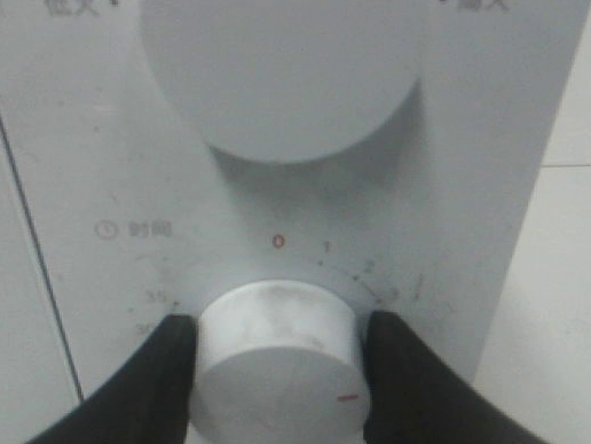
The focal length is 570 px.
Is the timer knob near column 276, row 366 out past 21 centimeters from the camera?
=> no
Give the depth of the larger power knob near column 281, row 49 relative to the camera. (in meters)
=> Estimated at 0.072 meters.
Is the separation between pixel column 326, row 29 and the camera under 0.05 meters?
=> no
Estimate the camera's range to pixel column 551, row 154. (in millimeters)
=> About 423 millimeters.
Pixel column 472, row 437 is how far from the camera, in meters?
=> About 0.077 meters.
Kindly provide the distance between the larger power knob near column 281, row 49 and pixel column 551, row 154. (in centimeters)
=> Around 39.9 centimeters, point to point.
